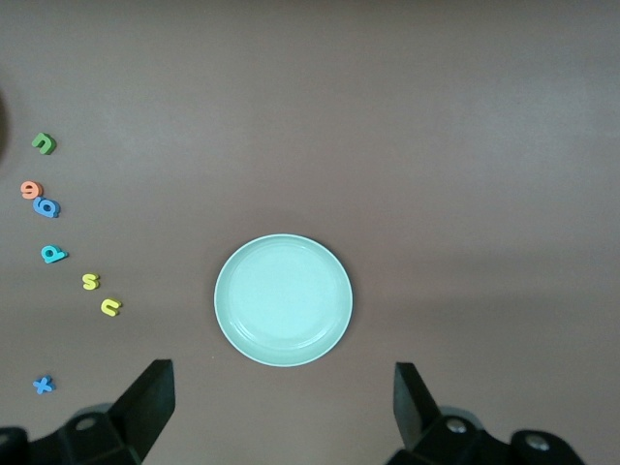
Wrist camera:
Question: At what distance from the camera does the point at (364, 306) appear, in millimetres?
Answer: roughly 564 millimetres

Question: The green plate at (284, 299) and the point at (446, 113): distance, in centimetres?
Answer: roughly 35.3 centimetres

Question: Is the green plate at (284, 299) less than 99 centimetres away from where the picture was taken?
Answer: yes

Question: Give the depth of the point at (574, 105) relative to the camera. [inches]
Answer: roughly 20.4 inches

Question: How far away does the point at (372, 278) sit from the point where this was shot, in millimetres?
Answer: roughly 557 millimetres

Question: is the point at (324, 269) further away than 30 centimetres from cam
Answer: yes

